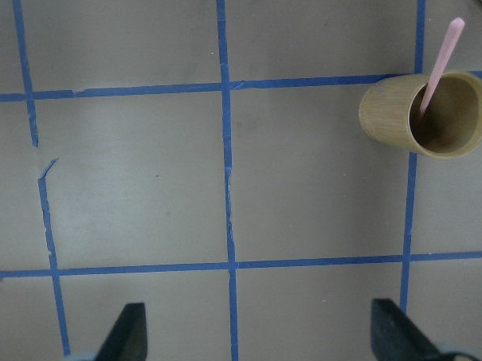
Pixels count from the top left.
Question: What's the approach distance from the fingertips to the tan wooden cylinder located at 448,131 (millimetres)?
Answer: 249

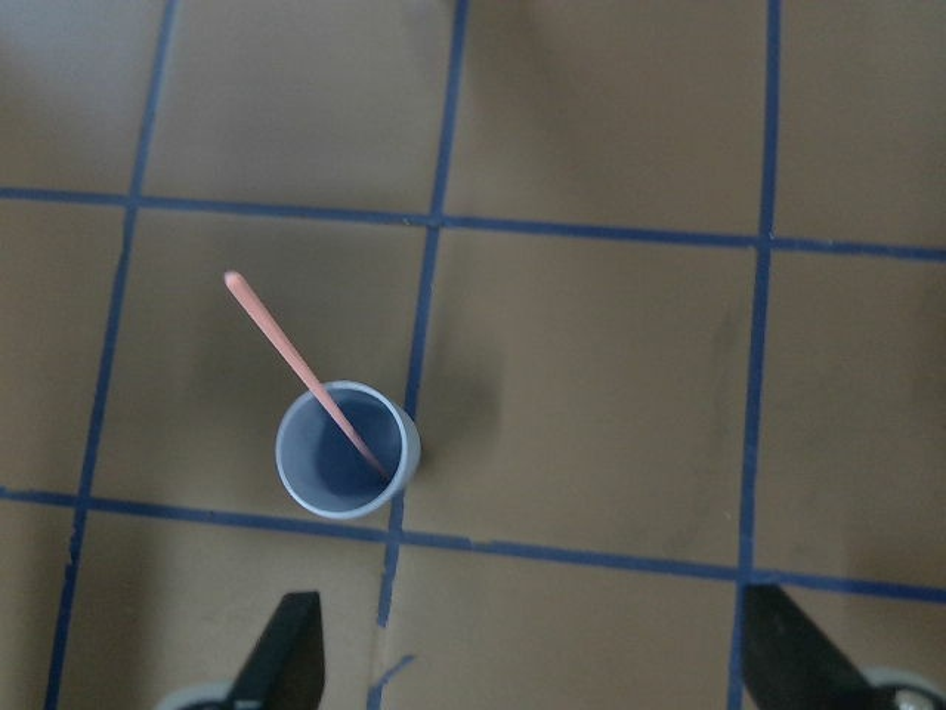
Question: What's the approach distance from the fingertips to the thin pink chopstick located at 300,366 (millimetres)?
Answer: 202

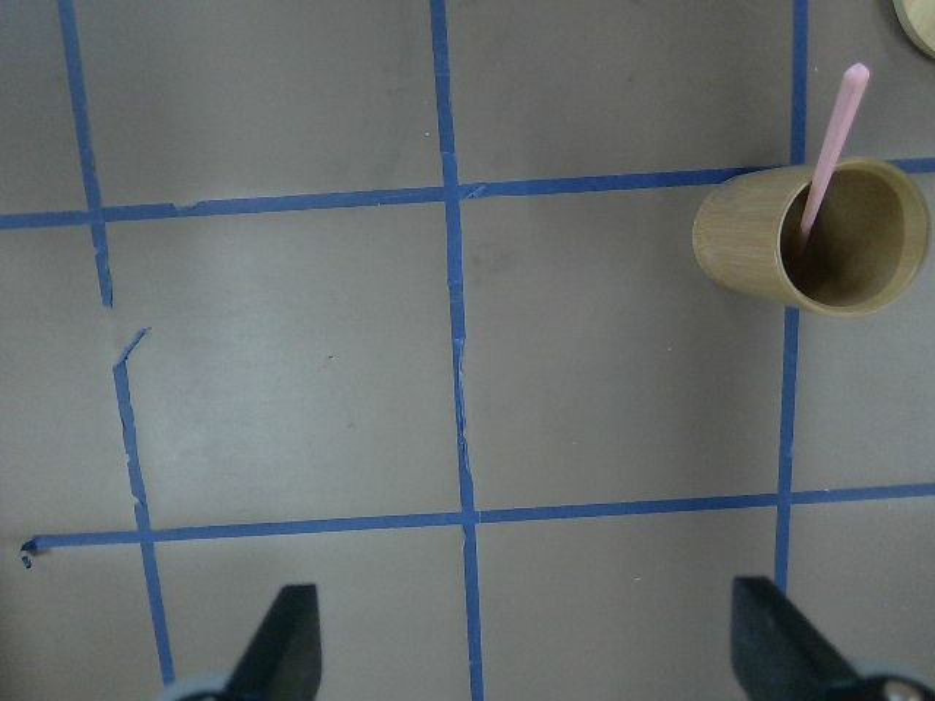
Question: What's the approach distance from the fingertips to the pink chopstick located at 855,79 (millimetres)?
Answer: 108

